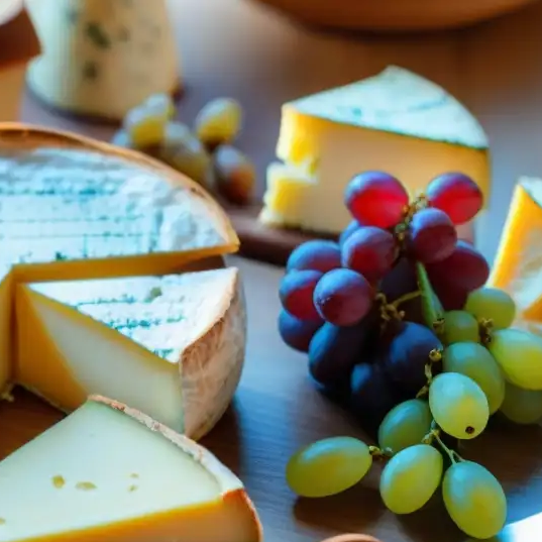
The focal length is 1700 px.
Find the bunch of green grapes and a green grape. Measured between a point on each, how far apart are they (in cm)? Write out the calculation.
Bunch of green grapes: at (193, 143), depth ≈ 62.8 cm
Green grape: at (327, 466), depth ≈ 48.9 cm
Difference in the image plane ≈ 11.6 cm
Depth difference = 62.8 − 48.9 = 13.9 cm
Total distance = √(difference in the image plane² + depth difference²) = √(11.6² + 13.9²) = 18.1 cm
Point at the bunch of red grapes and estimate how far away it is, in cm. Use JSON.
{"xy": [381, 290], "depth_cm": 52.5}
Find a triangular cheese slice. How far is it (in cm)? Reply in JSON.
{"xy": [79, 503], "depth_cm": 47.6}
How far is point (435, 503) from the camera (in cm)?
49.8
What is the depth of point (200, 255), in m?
0.54
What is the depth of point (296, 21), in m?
0.77
